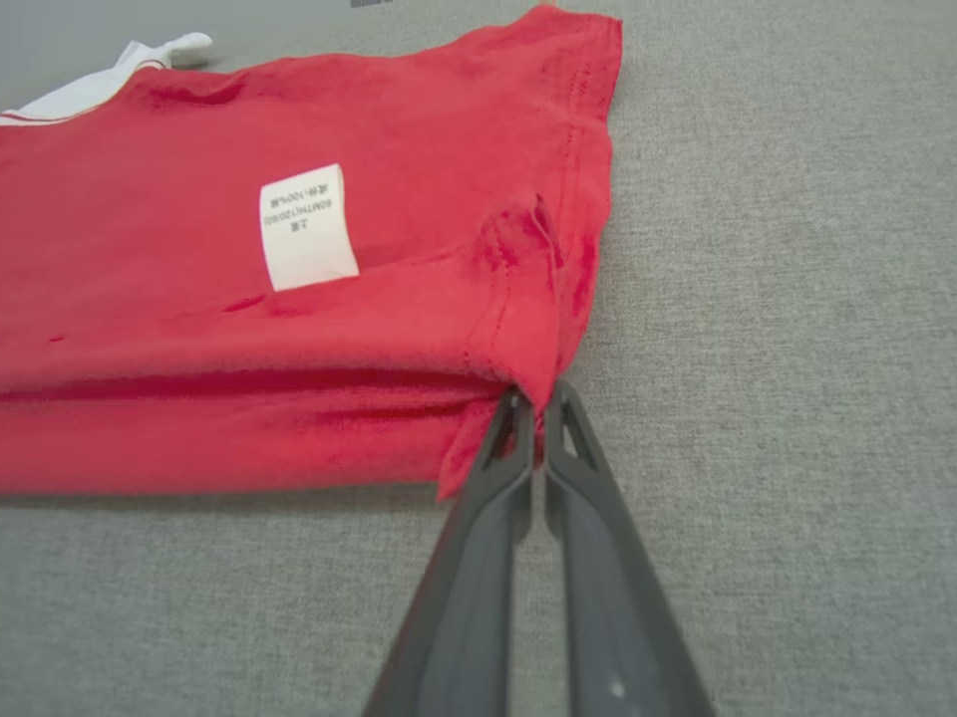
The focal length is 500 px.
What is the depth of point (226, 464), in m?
0.14
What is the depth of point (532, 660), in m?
0.11
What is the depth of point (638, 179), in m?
0.18
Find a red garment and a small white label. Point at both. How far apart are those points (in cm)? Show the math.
Red garment: pixel (119, 371), depth: about 14.1 cm
Small white label: pixel (309, 257), depth: about 14.2 cm
Difference across the image: about 6.5 cm
Depth difference = 14.2 - 14.1 = 0.1 cm
Distance = sqrt(difference across the image^2 + depth difference^2) = sqrt(6.5^2 + 0.1^2) = 6.5 cm
